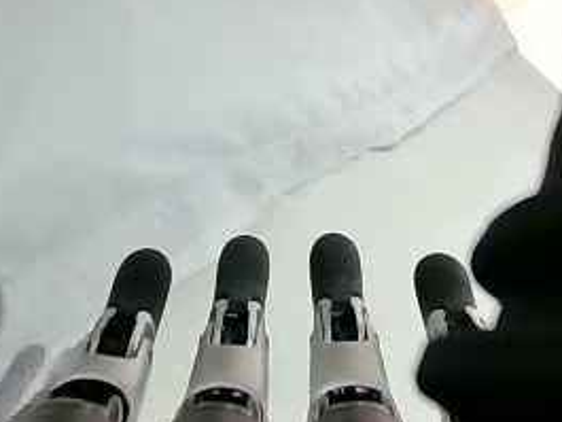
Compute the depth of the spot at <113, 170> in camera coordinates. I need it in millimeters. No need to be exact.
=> 321 mm
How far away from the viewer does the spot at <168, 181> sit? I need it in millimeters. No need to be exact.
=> 339 mm
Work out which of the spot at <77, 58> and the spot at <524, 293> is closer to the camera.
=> the spot at <524, 293>
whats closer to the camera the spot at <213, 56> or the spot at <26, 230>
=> the spot at <26, 230>
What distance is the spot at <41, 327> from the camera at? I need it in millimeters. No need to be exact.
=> 263 mm
